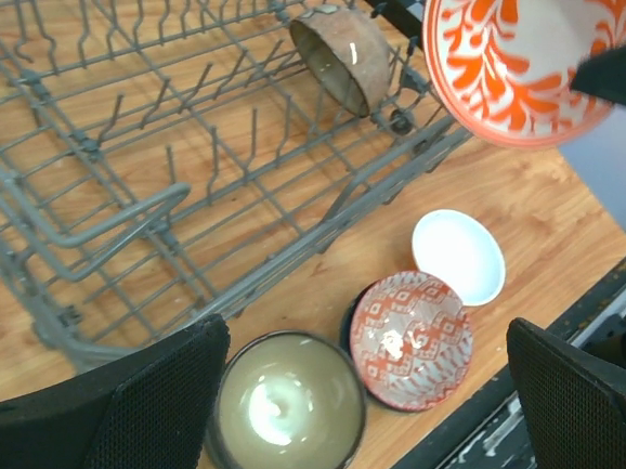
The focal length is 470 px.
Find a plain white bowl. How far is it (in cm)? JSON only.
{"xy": [453, 244], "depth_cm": 55.3}
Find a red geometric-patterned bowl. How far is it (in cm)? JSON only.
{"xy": [408, 327], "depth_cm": 44.9}
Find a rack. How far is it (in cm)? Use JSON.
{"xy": [134, 151], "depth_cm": 47.4}
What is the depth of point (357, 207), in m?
0.365
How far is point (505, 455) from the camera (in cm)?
49.0
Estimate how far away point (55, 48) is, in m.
0.490
